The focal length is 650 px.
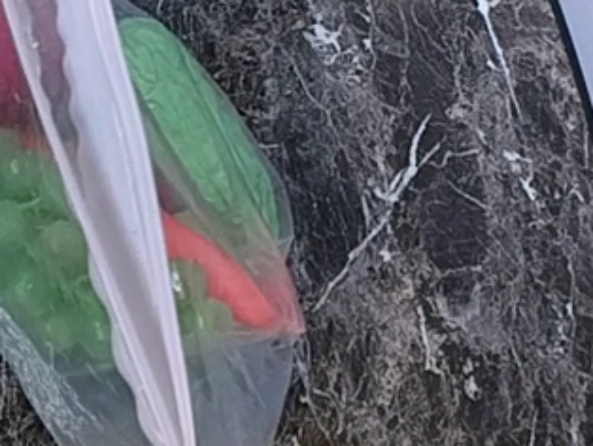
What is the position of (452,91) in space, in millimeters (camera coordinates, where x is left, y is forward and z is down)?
(-120, 478, -98)

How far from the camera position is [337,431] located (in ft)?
1.258

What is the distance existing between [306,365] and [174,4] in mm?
252

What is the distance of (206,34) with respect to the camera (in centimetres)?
41.9

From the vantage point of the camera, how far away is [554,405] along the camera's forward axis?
0.443m

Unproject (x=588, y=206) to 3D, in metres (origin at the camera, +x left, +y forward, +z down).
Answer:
(-0.241, 0.499, -0.012)

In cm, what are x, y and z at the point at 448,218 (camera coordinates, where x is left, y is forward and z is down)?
(-10.7, 44.8, -0.3)

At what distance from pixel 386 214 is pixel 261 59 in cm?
13.3

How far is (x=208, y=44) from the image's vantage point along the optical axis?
418 mm

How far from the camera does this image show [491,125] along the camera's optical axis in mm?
483

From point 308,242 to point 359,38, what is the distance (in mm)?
161

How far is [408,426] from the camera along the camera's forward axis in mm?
401

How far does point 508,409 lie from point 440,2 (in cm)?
31.5

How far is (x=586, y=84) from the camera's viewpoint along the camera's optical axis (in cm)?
55.9

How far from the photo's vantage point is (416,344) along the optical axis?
1.363 ft

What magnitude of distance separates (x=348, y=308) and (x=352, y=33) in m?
0.199

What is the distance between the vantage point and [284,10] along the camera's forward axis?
0.446m

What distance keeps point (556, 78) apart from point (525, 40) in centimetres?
4.1
